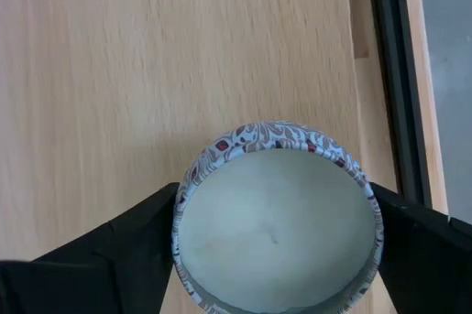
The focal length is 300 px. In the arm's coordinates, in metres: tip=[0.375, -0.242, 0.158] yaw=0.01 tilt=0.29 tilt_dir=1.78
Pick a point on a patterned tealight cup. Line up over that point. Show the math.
Patterned tealight cup: at (277, 232)
Spot straight below the gripper: (276, 200)
Offset right in the picture ≈ 0.000 m
Offset up in the picture ≈ -0.005 m
Picture right, in the arm's axes = (cos(yaw), sin(yaw)) = (cos(0.01), sin(0.01)) = (1.000, 0.010)
Picture up, in the arm's axes = (-sin(yaw), cos(yaw)) = (-0.010, 1.000)
Move = offset right · picture right + offset up · picture up = 0.000 · (1.000, 0.010) + (-0.005) · (-0.010, 1.000) = (0.000, -0.005) m
Target = tip + move = (0.375, -0.242) + (0.000, -0.005) = (0.375, -0.247) m
Distance to move = √(0.000² + (-0.005)²) = 0.005 m
Already lined up (within 0.02 m)? 0.005 < 0.02, so yes
